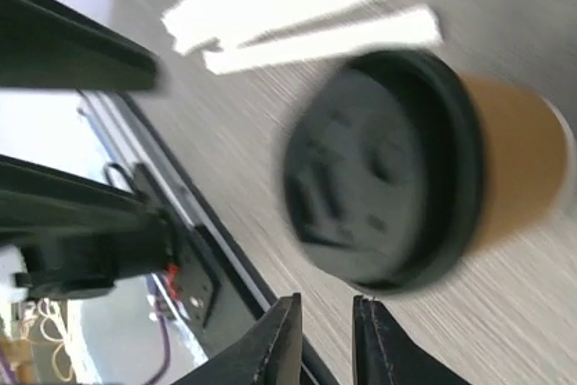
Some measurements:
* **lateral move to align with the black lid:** 17 mm to the right.
